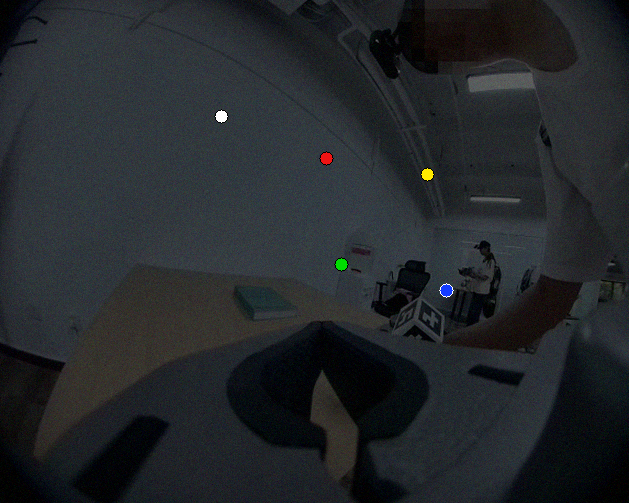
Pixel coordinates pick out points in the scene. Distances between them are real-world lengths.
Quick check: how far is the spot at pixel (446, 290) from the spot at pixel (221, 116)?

Approximately 18.4 feet

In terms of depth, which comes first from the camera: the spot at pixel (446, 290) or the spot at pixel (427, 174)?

The spot at pixel (427, 174)

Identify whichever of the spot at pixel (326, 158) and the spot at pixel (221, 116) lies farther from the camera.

The spot at pixel (326, 158)

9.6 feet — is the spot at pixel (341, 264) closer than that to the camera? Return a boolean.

True

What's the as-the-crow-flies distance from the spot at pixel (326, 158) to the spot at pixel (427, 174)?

Approximately 7.5 feet

